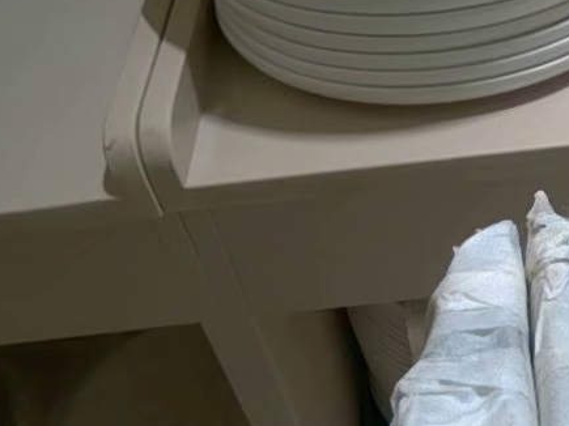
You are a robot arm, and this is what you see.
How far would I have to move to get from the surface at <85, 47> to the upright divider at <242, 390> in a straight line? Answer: 211mm
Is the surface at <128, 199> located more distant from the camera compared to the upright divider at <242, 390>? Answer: no
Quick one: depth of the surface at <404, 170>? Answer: 368mm
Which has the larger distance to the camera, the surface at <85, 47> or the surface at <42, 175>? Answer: the surface at <85, 47>
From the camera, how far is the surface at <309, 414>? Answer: 566mm
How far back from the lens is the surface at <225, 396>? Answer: 796mm
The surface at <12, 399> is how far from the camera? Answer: 852mm
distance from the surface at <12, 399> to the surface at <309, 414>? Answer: 396mm
